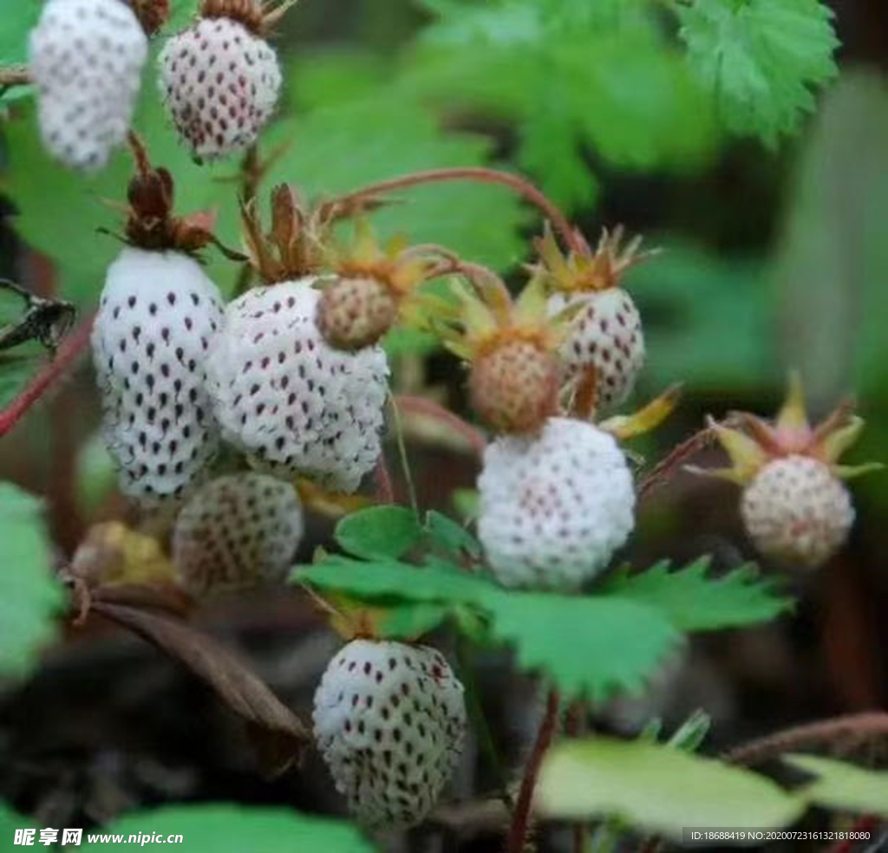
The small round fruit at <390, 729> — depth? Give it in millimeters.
About 252 mm from the camera.
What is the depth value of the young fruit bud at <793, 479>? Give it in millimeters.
The camera is 248 mm from the young fruit bud at <793, 479>.
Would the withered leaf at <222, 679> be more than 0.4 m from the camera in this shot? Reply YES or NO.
NO.
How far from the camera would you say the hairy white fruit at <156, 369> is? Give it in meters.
The depth is 0.255 m.
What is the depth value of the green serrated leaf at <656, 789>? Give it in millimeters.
Depth: 222 mm.
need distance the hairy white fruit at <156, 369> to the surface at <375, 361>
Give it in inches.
I get 0.7 in.
